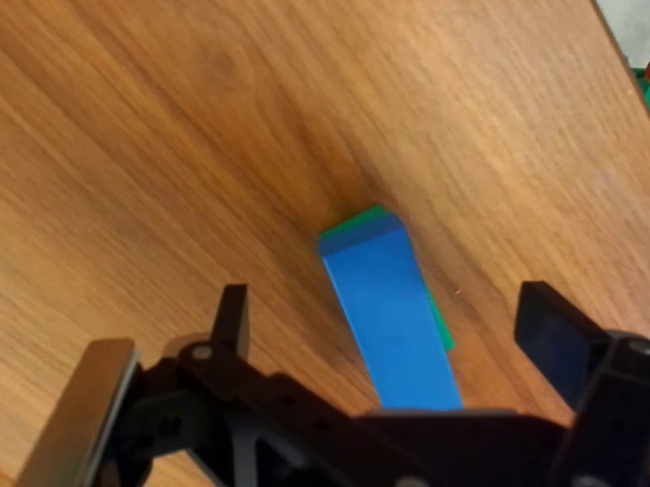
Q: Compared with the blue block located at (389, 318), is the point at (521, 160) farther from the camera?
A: yes
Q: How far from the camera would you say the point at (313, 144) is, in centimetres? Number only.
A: 19.4
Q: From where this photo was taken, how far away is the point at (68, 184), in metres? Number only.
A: 0.188
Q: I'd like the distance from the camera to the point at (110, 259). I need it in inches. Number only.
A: 7.9
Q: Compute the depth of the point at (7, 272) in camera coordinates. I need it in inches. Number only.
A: 7.8
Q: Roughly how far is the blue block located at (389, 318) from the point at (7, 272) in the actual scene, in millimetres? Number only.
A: 156
